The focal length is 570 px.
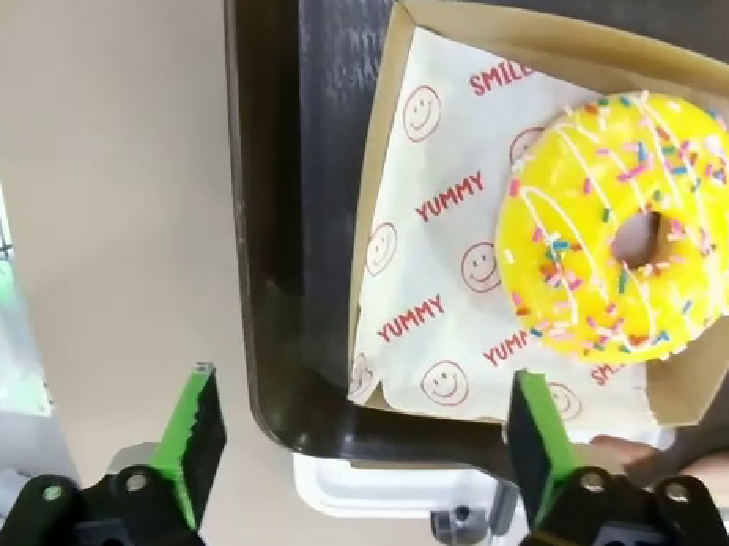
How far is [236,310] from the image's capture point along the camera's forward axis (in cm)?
46.0

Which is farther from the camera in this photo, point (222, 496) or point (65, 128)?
point (222, 496)

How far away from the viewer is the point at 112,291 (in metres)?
0.46

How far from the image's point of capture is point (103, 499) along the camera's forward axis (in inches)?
3.68

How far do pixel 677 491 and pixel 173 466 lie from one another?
9.7cm

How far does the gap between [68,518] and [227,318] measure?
38.3 centimetres

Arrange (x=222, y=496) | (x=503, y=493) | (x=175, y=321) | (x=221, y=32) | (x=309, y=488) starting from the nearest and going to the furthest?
(x=503, y=493) → (x=221, y=32) → (x=175, y=321) → (x=309, y=488) → (x=222, y=496)

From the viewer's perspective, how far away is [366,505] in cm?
52.1

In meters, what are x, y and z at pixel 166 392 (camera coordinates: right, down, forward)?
(-0.183, 0.112, 0.499)

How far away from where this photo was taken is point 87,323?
47.0 centimetres

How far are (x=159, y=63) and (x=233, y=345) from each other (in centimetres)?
23.9

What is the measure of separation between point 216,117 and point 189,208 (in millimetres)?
76

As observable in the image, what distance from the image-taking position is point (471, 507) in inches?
20.18

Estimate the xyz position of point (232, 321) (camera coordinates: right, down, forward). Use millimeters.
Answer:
(-110, 41, 465)

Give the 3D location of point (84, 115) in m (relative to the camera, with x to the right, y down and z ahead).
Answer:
(-0.216, -0.121, 0.391)

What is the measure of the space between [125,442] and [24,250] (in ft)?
0.72

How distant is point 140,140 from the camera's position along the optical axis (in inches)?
15.76

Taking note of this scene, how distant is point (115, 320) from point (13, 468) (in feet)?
6.32

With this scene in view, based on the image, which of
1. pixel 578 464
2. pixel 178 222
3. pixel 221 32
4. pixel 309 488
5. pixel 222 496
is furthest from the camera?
pixel 222 496

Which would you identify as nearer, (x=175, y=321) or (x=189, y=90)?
(x=189, y=90)

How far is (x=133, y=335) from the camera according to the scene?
0.47 m

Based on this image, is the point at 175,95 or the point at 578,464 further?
the point at 175,95

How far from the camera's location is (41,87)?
38.0 cm
